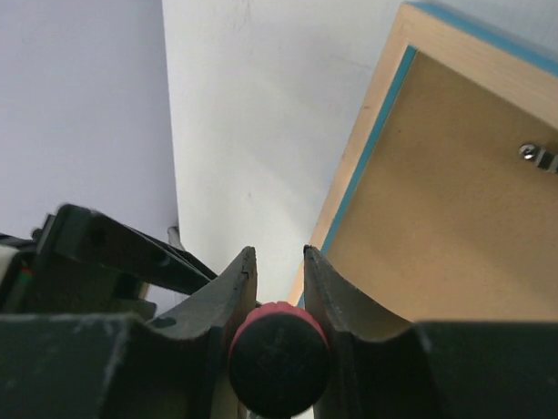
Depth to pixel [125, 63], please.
61.2 cm
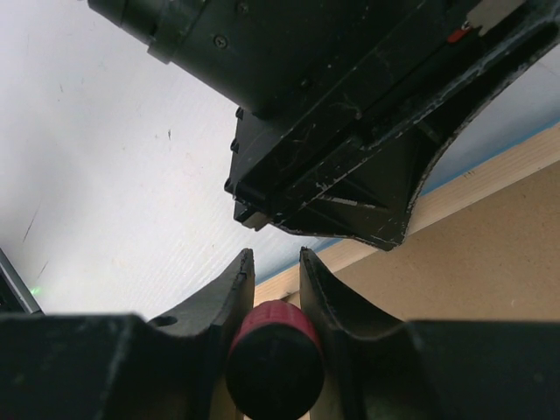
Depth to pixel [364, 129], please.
9.7 cm
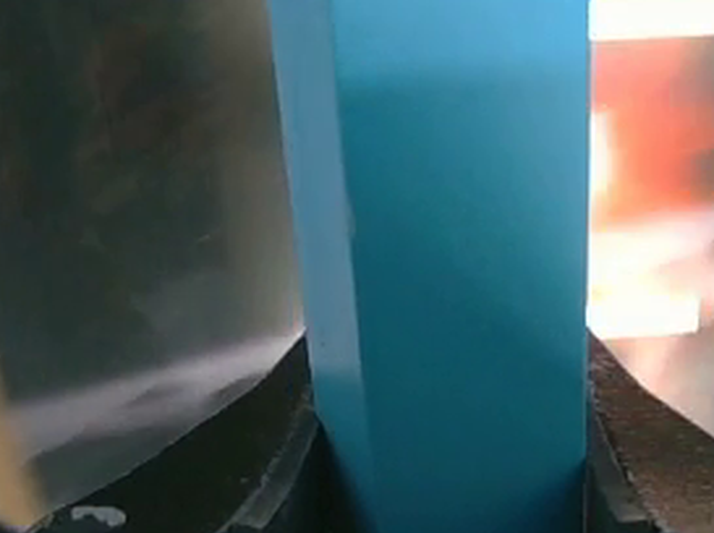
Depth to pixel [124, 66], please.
23.5 cm
